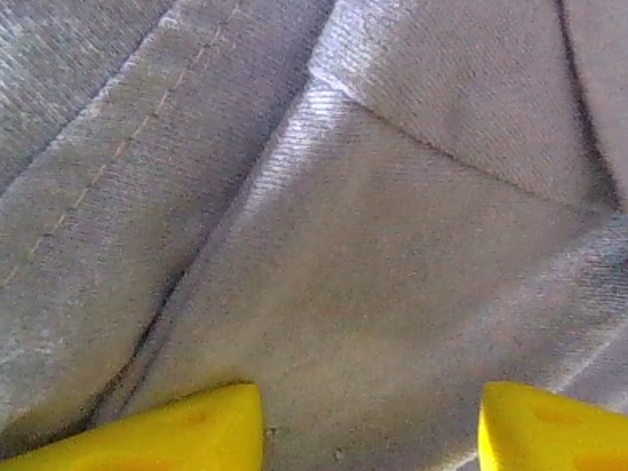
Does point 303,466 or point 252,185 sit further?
point 303,466

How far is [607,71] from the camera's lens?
0.292 feet

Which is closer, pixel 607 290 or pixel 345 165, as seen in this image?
pixel 345 165

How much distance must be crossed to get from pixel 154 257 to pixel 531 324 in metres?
0.066

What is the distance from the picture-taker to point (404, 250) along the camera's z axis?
0.092 metres

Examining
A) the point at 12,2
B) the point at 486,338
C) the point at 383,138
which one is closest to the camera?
the point at 12,2

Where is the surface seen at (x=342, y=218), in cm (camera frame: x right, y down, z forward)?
(0.4, -0.2, 8.5)

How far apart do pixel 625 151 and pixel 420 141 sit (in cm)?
3.6

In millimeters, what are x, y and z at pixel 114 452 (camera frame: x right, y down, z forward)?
(-22, 24, 75)

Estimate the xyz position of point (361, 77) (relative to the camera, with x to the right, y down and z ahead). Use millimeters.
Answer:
(6, -20, 77)

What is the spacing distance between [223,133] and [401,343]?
4.4cm

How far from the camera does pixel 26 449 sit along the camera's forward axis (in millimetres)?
79

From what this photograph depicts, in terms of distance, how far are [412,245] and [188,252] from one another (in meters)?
0.032

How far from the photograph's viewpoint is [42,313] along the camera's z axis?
73mm

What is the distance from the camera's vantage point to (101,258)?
0.248 ft

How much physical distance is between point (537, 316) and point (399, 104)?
0.166ft

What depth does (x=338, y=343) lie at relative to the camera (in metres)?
0.092

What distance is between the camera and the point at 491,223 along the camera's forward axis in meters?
0.096

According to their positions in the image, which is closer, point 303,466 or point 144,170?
point 144,170

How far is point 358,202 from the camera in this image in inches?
3.32

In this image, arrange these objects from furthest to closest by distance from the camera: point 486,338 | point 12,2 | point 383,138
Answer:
1. point 486,338
2. point 383,138
3. point 12,2

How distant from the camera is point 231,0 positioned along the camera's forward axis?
68mm
